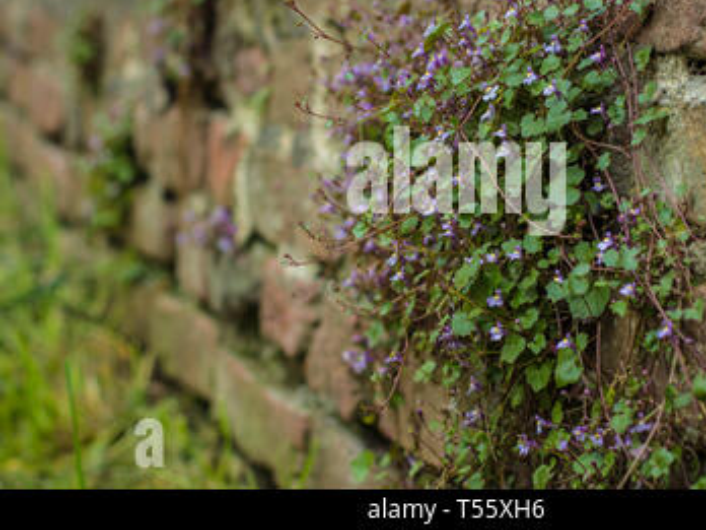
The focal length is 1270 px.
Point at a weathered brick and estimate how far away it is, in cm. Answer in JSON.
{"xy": [333, 364], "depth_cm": 88.2}
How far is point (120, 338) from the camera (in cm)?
114.8
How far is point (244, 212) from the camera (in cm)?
98.5
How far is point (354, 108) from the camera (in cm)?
81.3
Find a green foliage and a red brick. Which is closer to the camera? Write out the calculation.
Green foliage: at (112, 173), depth ≈ 118.1 cm
Red brick: at (287, 307), depth ≈ 93.0 cm
Comparison: 93.0 < 118.1
Answer: red brick
